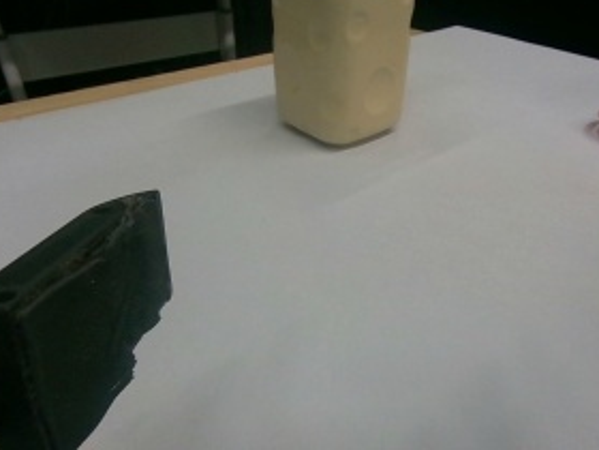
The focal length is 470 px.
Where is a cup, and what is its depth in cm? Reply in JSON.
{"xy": [341, 13], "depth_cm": 29.2}
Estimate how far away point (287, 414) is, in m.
0.17
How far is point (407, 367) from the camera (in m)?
0.19
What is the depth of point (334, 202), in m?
0.29
